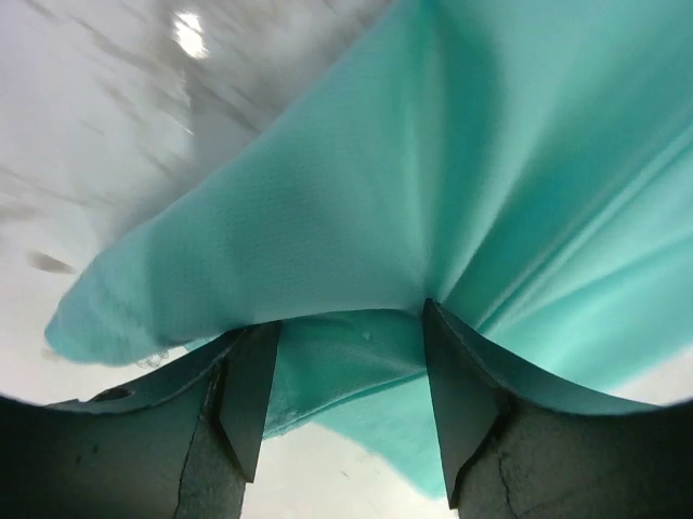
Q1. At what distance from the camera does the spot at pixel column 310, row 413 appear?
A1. Roughly 0.164 m from the viewpoint.

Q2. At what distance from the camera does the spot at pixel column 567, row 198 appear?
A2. Roughly 0.132 m from the viewpoint.

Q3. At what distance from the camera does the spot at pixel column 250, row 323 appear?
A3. Roughly 0.121 m from the viewpoint.

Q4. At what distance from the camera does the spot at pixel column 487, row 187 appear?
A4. Roughly 0.125 m from the viewpoint.

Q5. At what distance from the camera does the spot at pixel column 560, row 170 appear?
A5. Roughly 0.128 m from the viewpoint.

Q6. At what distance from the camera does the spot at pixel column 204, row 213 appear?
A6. Roughly 0.116 m from the viewpoint.

